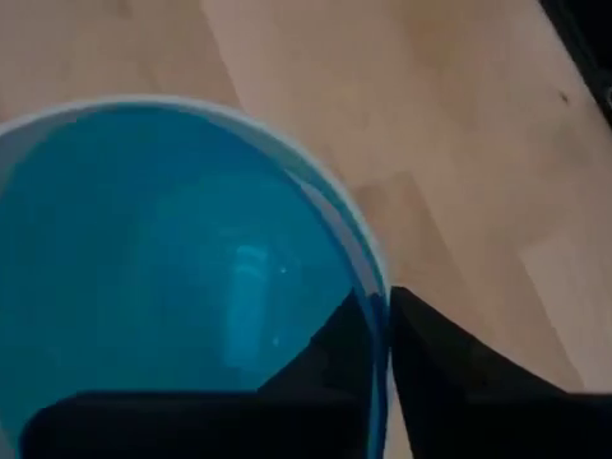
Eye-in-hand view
Q1. Any idea how far the surface at (x=427, y=366) is from the surface at (x=492, y=353)? A rough figure will do.
A1. 1 centimeter

Q2. Distance of the surface at (x=482, y=258) from the lens?
1. 16 centimeters
2. 39 centimeters
3. 25 centimeters
4. 11 centimeters
A2. 3. 25 centimeters

Q3. the depth at the surface at (x=557, y=267)?
1. 25 centimeters
2. 15 centimeters
3. 74 centimeters
4. 43 centimeters
A3. 1. 25 centimeters

